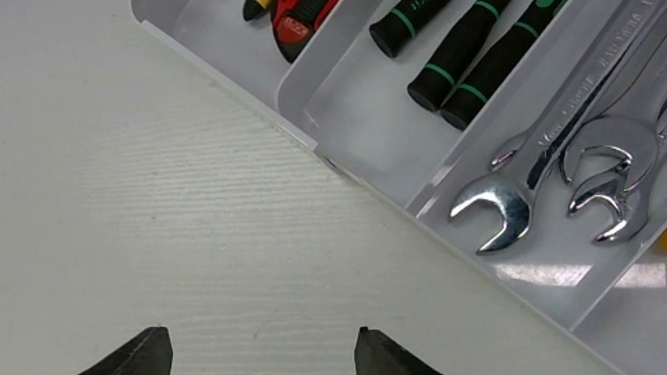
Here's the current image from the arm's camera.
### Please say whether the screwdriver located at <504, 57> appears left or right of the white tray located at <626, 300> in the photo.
left

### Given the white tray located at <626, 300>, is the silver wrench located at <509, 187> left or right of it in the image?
left

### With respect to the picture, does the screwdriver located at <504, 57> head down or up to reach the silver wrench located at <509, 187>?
down

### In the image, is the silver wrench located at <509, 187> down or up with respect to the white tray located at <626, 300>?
up

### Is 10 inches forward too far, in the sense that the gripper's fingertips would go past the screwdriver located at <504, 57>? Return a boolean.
true

